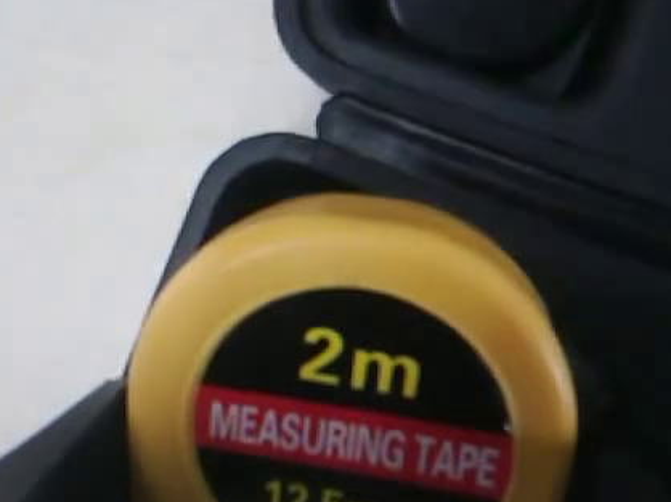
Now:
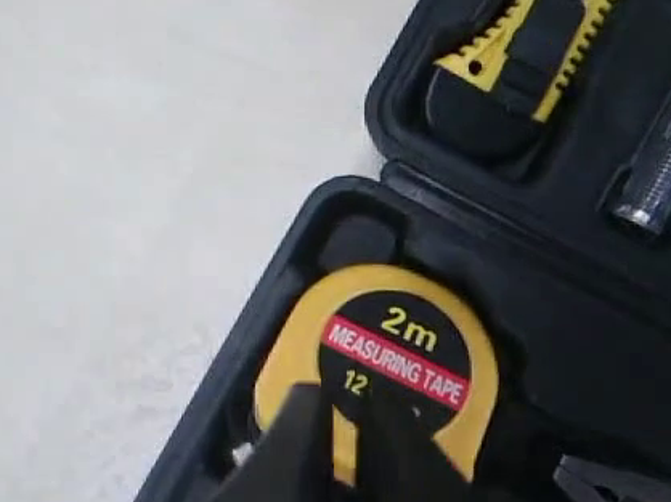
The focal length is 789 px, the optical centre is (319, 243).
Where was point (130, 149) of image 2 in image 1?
out of view
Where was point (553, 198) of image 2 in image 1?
[628, 120]
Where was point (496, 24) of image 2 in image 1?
out of view
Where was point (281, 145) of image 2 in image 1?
[177, 96]
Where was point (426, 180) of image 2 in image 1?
[398, 121]
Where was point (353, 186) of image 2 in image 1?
[274, 152]
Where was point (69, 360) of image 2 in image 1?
out of view
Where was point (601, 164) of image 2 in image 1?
out of view
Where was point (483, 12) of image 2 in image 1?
out of view
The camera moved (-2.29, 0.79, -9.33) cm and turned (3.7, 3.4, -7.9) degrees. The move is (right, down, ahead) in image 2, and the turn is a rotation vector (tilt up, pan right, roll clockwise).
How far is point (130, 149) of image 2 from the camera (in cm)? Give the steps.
Same point in image 1: out of view, so can't triangulate
Depth by eye: about 26.2 cm
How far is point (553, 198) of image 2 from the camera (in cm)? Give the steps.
Same point in image 1: (628, 120)
Lens distortion: small
Without the rotation = (628, 120) rotated by (-3.7, -3.4, 7.9) degrees = (584, 213)
Parallax in x = 584 - 553 = 31 px
Pixels from centre = 584 - 319 = 265 px
Depth = (focal length * move right - pixels from centre * move ahead) / parallax = (789 * (-2.29) - 265 * (-9.33)) / 31 = (-1806.81 - (-2472.45)) / 31 = 665.64 / 31 = 21.5 cm
